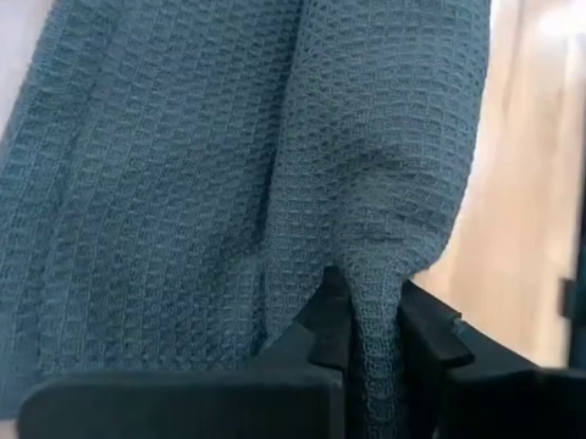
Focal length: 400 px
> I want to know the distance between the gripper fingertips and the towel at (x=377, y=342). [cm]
roughly 3.0cm
